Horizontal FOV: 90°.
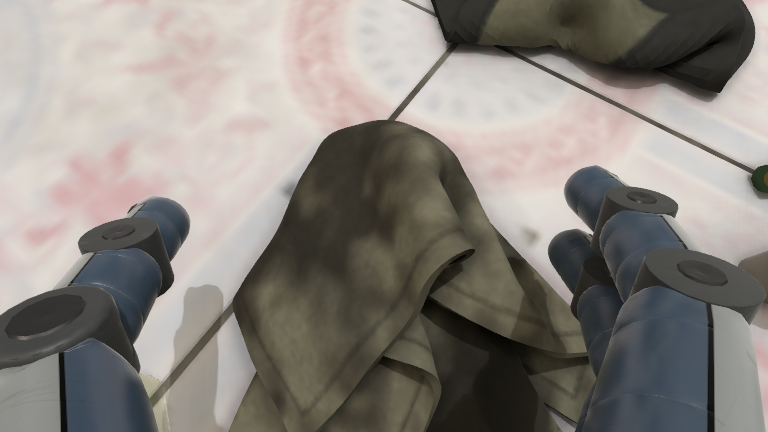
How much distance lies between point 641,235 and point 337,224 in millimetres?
107

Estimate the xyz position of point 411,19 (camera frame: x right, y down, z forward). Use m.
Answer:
(0.019, -0.135, 0.263)

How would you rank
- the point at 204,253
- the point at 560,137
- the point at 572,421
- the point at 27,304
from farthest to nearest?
the point at 560,137 > the point at 204,253 > the point at 572,421 > the point at 27,304

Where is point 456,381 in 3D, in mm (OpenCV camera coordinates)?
(29, 66, 154)

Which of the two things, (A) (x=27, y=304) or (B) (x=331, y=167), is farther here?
(B) (x=331, y=167)

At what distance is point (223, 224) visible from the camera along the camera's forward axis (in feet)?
0.658

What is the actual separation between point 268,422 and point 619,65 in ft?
0.875

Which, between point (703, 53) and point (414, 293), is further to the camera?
point (703, 53)

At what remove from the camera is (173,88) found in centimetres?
23.7

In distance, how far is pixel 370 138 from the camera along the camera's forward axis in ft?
0.551

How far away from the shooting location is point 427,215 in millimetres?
128

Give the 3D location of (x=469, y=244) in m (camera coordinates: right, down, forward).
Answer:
(0.028, 0.009, 0.125)

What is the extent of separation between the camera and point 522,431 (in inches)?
5.63

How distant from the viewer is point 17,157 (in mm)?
216

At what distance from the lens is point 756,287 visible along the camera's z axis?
0.213 ft

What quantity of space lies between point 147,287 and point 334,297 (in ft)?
0.223

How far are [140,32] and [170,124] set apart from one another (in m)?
0.083

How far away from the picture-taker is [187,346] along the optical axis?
176 mm

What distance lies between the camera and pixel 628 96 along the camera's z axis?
23.7 centimetres

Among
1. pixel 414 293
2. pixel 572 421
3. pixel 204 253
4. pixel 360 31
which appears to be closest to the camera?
pixel 414 293

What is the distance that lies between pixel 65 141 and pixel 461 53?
24.5 centimetres

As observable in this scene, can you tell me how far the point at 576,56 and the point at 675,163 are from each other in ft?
0.297

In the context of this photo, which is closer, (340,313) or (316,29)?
(340,313)
